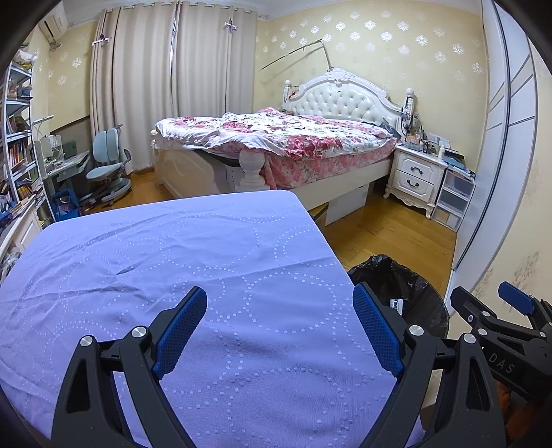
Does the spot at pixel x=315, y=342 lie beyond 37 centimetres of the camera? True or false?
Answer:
False
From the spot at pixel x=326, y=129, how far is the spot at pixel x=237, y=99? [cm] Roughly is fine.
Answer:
225 centimetres
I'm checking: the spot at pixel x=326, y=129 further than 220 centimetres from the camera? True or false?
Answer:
False
